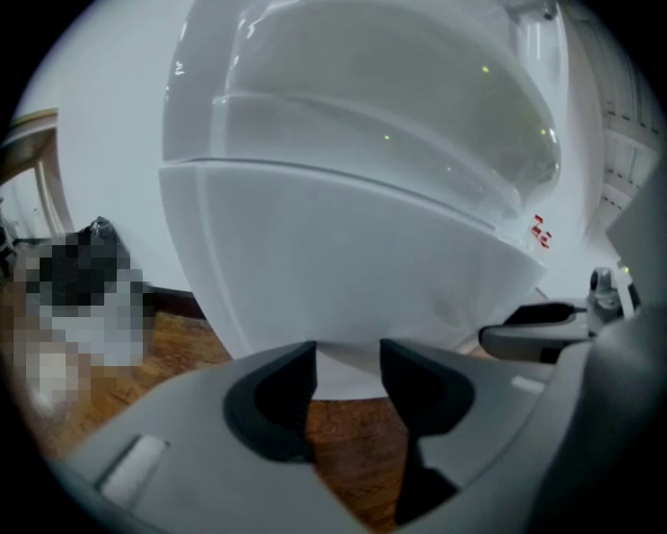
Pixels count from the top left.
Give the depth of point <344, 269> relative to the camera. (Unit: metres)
Close to 0.091 metres.
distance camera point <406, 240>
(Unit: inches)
That's 3.2 inches.
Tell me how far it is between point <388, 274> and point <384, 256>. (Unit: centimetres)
About 1.4 centimetres, straight-line.
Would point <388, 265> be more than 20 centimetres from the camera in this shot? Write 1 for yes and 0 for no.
0
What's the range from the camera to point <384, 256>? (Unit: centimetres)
Approximately 8.7 centimetres.
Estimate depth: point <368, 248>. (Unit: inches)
Around 3.3 inches.
